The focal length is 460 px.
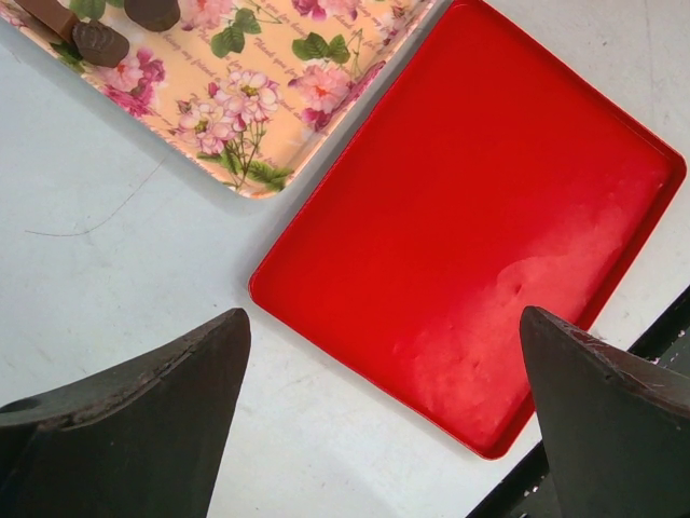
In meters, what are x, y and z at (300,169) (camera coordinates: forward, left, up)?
(0.293, 0.027, 0.055)

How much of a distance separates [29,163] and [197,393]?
271mm

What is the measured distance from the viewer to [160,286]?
306mm

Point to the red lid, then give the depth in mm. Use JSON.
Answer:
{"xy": [471, 216], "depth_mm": 305}

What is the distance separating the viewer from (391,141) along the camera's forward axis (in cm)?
30.6

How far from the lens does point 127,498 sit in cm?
8.3

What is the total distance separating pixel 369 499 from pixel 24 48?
0.361m

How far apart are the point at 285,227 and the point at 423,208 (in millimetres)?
91

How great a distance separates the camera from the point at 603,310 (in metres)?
0.305

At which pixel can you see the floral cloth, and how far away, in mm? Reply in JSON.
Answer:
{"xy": [256, 103], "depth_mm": 305}

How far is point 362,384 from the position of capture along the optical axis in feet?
0.997

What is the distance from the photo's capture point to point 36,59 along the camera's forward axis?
0.309 m

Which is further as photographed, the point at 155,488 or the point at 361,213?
the point at 361,213

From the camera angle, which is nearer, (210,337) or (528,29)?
(210,337)

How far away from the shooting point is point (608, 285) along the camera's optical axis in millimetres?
302

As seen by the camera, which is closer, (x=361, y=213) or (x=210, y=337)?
(x=210, y=337)

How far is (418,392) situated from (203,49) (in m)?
0.262

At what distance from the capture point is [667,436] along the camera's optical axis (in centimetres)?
6.6

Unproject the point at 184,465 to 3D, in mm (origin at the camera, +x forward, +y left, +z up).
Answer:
(104, 35, -45)
